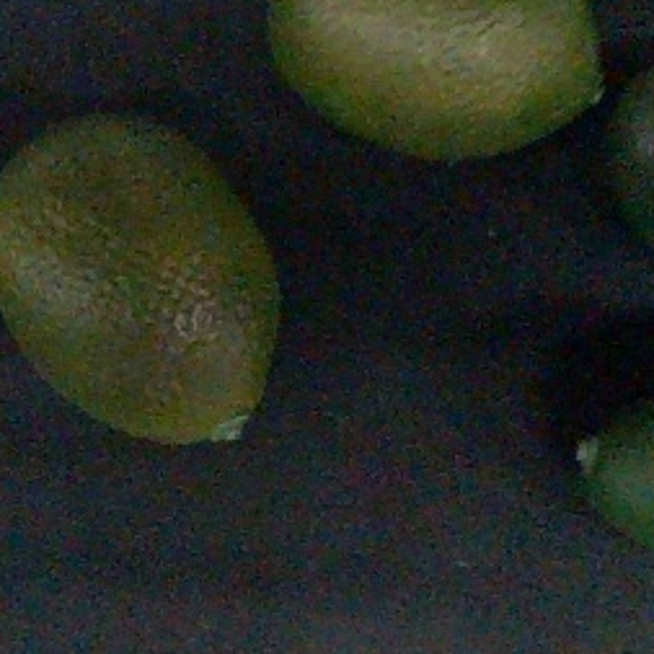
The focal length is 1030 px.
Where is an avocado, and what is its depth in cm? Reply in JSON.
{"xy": [130, 277], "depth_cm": 22.6}
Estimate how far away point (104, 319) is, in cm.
22.6
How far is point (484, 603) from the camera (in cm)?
23.3
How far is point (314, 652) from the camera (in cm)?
23.2
